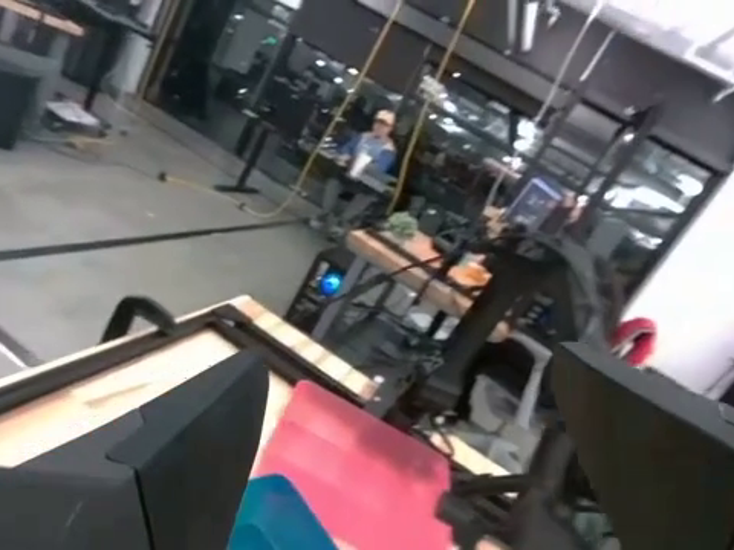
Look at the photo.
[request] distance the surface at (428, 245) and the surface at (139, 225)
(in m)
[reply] 1.93 metres.
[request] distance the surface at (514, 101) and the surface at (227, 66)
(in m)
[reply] 2.65 metres.
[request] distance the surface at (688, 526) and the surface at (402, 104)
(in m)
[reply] 4.53 metres.
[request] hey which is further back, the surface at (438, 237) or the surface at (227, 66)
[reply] The surface at (227, 66).
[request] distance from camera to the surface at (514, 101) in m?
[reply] 4.30 metres.
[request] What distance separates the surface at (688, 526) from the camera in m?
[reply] 0.07 metres.
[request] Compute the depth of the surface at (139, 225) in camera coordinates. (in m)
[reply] 3.17 metres.
